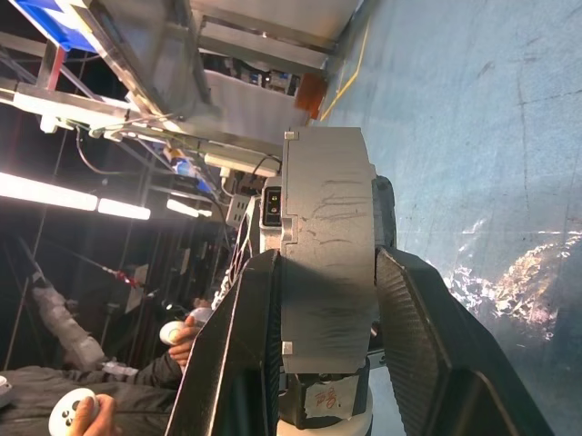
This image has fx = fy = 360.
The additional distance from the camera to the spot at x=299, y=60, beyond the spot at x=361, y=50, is 334 mm.
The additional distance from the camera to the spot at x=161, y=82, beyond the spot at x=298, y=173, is 681 mm.
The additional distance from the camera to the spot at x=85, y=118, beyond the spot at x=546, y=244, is 669 mm.
